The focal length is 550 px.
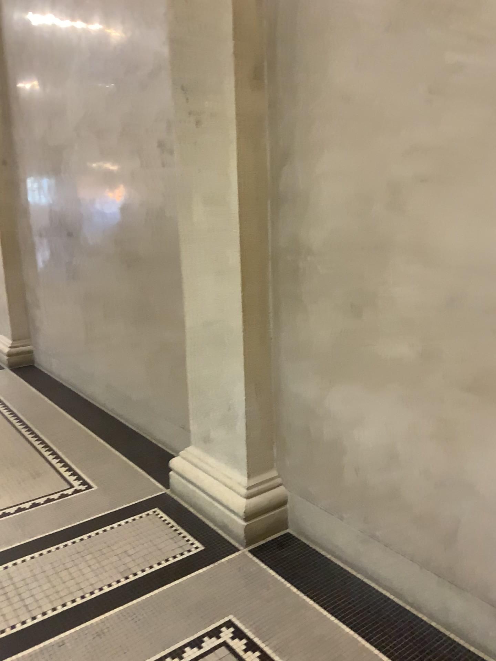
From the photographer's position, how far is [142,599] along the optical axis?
2295mm

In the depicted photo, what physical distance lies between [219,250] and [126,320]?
159 centimetres

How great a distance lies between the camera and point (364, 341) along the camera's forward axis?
2195mm

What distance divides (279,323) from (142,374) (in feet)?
5.25

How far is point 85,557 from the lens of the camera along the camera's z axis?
8.46 feet

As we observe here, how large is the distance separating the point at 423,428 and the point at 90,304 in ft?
10.5

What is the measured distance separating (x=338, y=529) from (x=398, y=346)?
37.2 inches

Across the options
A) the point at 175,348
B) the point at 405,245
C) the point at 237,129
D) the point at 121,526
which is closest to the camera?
the point at 405,245

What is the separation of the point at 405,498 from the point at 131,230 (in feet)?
8.11

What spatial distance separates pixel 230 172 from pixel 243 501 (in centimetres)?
153

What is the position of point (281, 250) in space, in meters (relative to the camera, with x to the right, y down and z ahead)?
(0.15, -0.36, 2.52)

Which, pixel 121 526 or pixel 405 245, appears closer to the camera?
pixel 405 245

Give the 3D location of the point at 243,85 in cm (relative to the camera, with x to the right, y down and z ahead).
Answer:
(-3, -104, 236)

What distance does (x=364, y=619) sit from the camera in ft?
7.03

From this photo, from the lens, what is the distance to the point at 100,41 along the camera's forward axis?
3.66 m

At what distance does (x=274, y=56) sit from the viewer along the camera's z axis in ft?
7.79

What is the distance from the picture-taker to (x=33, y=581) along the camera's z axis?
2.43 m

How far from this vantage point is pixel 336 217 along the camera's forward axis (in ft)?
7.28

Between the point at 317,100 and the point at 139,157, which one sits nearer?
the point at 317,100

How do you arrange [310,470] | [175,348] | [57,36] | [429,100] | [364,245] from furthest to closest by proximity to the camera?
1. [57,36]
2. [175,348]
3. [310,470]
4. [364,245]
5. [429,100]

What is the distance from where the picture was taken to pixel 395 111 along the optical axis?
192 centimetres

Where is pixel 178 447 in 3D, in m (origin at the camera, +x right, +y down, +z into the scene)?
(-0.46, 0.77, 3.60)
